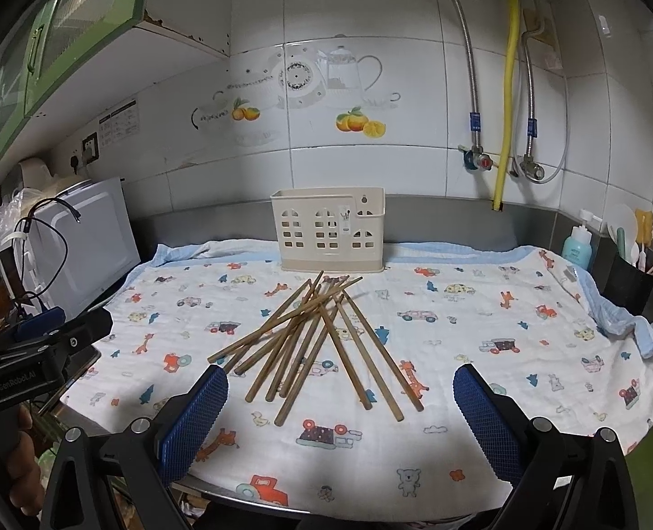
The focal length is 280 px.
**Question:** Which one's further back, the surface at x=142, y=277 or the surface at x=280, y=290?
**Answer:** surface at x=142, y=277

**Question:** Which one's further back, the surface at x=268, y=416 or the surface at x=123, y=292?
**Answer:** surface at x=123, y=292

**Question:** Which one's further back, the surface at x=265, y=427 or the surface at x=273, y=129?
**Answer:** surface at x=273, y=129

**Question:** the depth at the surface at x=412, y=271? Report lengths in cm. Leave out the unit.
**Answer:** 48.7

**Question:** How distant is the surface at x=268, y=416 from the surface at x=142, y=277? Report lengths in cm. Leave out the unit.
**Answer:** 50.5

